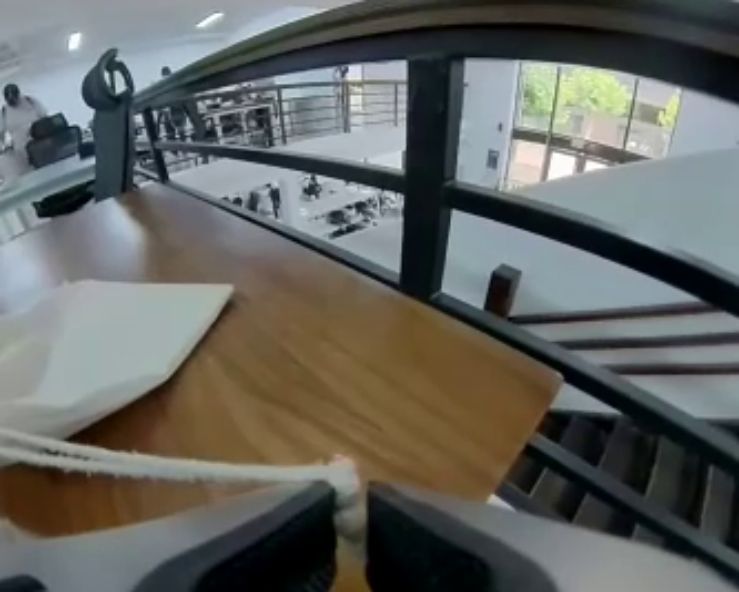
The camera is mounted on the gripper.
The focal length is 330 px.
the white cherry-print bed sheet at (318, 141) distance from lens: Not in frame
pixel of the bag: (54, 362)
